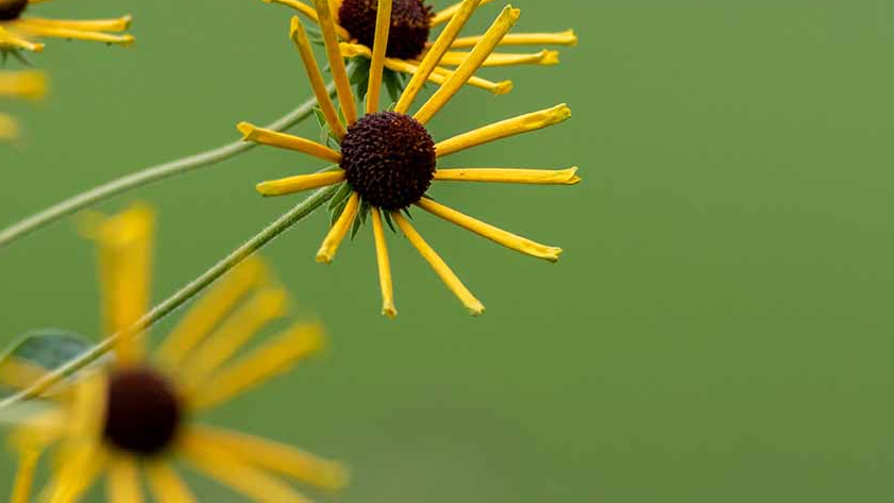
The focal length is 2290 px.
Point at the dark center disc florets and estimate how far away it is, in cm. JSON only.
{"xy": [388, 158], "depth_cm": 37.0}
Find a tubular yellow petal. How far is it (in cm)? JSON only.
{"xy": [277, 457], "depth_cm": 27.8}
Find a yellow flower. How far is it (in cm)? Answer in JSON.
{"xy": [404, 145], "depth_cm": 37.1}
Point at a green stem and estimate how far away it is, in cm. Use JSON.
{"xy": [14, 236], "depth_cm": 36.2}
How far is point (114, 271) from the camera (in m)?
0.267
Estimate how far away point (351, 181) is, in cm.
37.4
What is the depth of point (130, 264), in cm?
26.9
